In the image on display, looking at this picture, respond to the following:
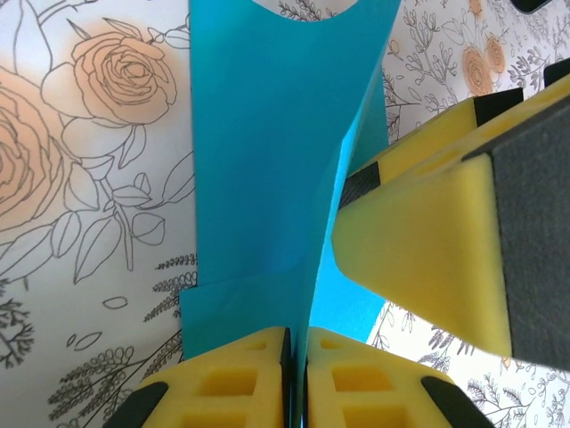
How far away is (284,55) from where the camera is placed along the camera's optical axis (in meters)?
0.126

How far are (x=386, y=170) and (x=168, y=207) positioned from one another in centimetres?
7.7

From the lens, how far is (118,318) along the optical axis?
3.44 inches

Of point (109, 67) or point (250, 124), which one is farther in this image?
point (250, 124)

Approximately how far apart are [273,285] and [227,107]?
59mm

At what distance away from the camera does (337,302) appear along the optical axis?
0.427 ft

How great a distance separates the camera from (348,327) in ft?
0.435

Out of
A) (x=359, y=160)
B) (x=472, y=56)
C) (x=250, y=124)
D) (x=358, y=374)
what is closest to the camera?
(x=358, y=374)

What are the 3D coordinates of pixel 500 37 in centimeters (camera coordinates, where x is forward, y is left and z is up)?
(26.0, -16.1, 13.4)

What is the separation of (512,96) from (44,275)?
15.2cm

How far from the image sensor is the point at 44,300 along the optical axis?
0.259 feet

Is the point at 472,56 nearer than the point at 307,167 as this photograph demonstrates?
No

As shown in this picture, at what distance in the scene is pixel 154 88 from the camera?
3.92 inches

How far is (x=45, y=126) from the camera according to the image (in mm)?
83

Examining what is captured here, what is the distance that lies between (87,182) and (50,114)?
0.059 ft

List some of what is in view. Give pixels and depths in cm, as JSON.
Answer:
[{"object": "turquoise paper sheet", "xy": [268, 134], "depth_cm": 11.9}]

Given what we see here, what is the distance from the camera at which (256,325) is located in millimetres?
106

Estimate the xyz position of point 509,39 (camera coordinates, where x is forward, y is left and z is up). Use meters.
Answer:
(0.269, -0.174, 0.137)
